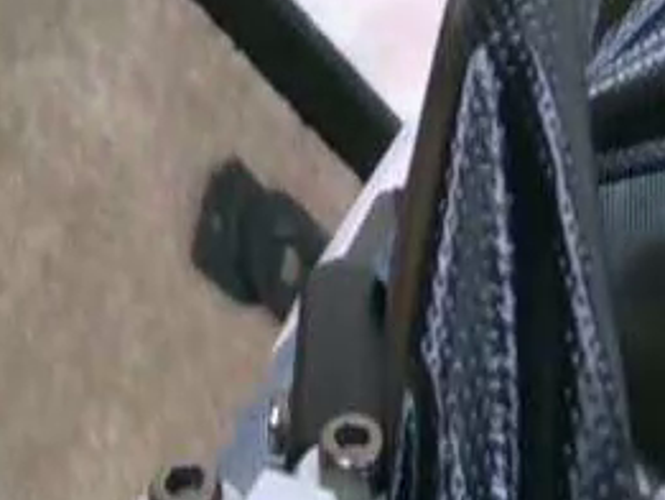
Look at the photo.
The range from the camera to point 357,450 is 10 cm.
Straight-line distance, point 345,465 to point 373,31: 41 cm.
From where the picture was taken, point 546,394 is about 9 cm away.
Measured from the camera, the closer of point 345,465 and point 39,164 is point 345,465.
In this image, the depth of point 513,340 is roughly 9 cm.
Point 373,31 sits 48 cm from the camera.
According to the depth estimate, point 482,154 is 9 cm from the camera.
